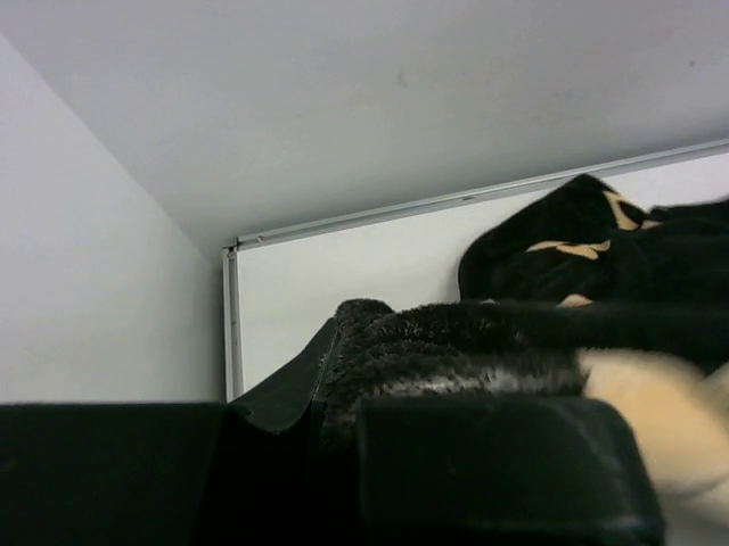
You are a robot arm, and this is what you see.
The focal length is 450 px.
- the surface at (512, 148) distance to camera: 64.6 cm
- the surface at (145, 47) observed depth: 42.7 cm
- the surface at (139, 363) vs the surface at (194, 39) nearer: The surface at (194, 39)
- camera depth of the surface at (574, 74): 54.6 cm
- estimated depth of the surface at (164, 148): 53.8 cm
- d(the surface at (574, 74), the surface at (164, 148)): 51.2 cm
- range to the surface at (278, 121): 53.4 cm
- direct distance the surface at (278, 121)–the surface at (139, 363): 33.5 cm
